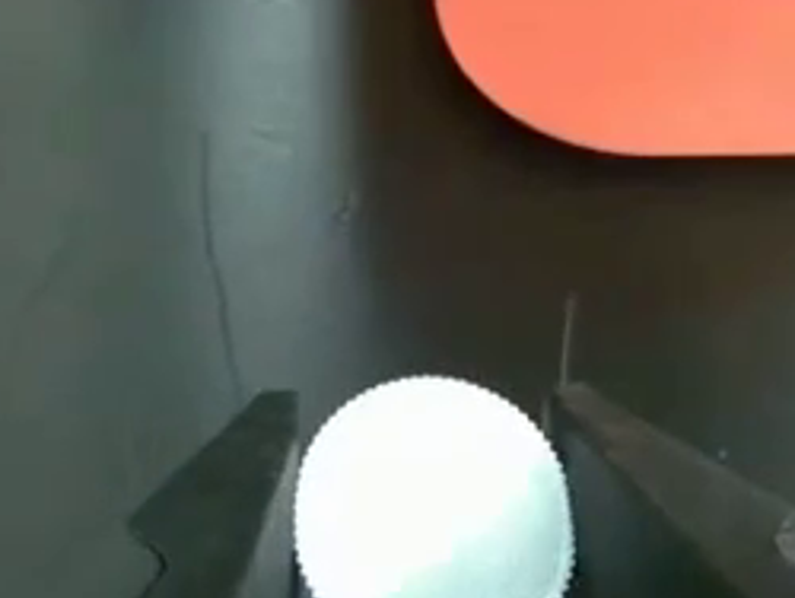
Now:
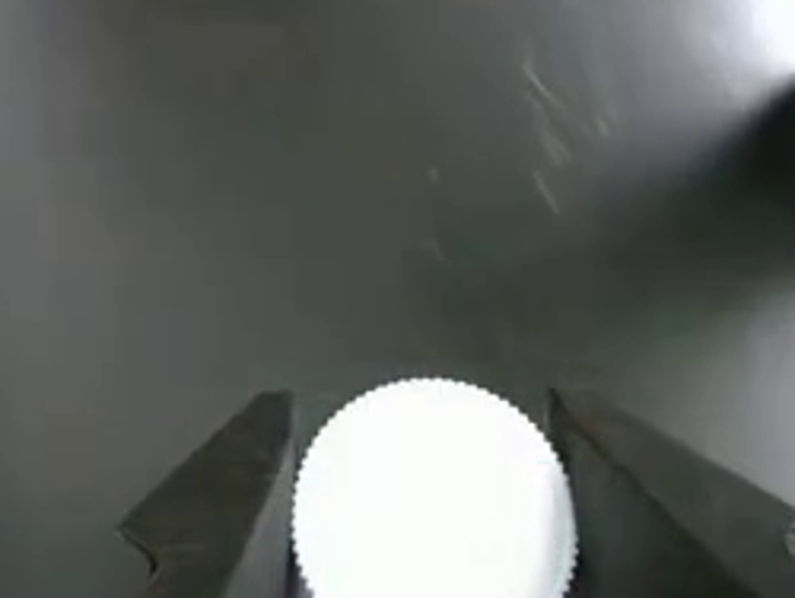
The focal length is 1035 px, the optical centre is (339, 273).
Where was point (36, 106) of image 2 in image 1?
out of view
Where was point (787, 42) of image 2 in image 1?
out of view
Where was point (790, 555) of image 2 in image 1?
on the gripper
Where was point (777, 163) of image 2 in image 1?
out of view
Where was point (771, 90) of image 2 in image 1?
out of view
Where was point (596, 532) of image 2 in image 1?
on the gripper
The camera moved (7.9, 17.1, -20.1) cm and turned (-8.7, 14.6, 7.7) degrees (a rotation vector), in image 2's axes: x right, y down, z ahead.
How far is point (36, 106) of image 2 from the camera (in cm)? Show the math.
Same point in image 1: out of view, so can't triangulate
Depth by eye: about 32.5 cm
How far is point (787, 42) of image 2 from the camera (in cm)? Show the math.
Same point in image 1: out of view, so can't triangulate
Depth by eye: about 41.8 cm
